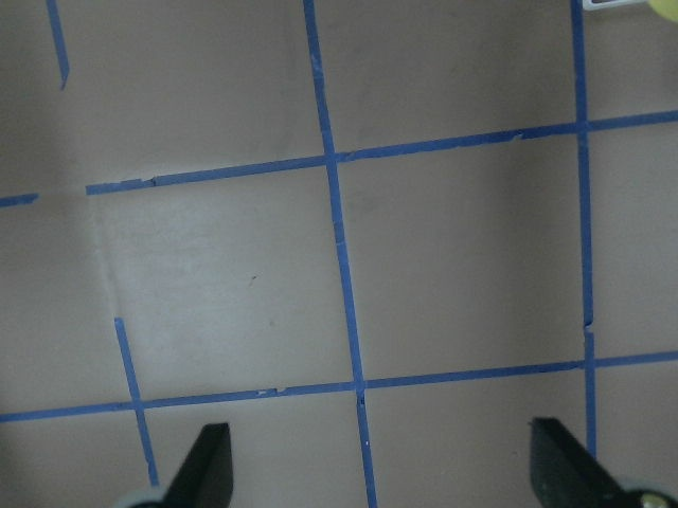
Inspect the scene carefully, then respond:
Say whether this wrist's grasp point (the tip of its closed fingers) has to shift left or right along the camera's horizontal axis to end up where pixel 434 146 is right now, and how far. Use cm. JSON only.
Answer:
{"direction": "right", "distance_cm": 7.7}

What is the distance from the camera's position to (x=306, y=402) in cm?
53.2

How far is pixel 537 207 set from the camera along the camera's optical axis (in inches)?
18.75

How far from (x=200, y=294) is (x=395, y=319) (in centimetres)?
20.4

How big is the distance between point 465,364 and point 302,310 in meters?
0.179

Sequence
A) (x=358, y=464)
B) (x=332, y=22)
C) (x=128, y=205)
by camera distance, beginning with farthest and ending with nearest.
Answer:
(x=358, y=464), (x=128, y=205), (x=332, y=22)

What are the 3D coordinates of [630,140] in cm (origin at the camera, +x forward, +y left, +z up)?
(45.9, -27.0, 10.7)

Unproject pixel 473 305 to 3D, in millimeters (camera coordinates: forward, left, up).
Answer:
(500, -134, -52)

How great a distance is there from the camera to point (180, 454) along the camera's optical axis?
55.4cm

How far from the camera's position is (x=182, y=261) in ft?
1.666

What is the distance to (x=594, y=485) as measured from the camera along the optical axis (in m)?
0.110

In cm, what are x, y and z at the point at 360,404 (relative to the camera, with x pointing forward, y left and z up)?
(52.9, -2.1, -16.2)

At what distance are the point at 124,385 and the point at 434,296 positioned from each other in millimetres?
350

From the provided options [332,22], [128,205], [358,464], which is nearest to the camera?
[332,22]

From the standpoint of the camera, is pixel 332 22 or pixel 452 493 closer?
pixel 332 22

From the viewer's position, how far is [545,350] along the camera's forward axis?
0.505 metres

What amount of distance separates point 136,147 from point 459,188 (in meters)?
0.319

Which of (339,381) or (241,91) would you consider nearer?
(241,91)

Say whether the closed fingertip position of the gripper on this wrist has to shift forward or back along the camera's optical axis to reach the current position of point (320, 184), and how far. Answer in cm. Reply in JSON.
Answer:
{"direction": "forward", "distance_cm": 32.3}

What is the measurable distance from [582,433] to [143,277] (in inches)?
19.31

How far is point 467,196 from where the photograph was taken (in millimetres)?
478

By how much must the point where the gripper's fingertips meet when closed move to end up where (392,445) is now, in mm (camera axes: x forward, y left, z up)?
(377, -44, -151)

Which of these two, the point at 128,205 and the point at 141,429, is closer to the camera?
the point at 128,205

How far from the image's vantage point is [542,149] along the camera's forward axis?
465 millimetres

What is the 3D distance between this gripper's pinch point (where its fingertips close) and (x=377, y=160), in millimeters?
349

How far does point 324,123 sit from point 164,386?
330mm

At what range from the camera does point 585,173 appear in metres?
0.467
